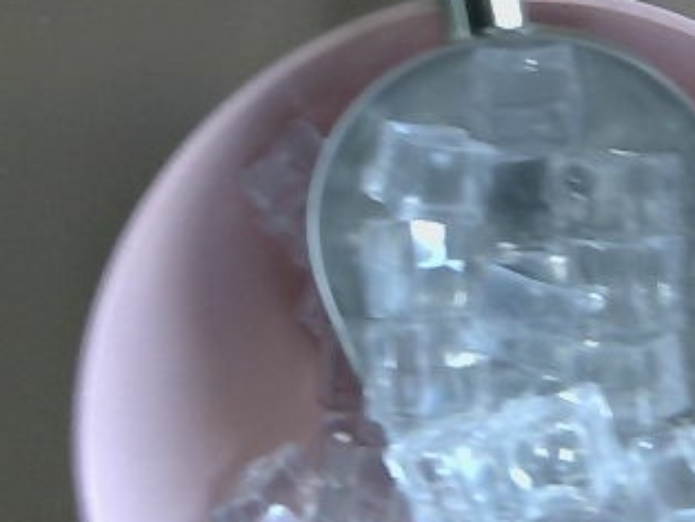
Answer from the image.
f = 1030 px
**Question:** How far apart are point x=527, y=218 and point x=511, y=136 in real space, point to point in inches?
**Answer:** The distance is about 0.8 inches.

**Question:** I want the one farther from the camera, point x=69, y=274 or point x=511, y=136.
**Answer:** It's point x=69, y=274.

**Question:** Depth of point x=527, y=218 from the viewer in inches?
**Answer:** Estimated at 9.6 inches.

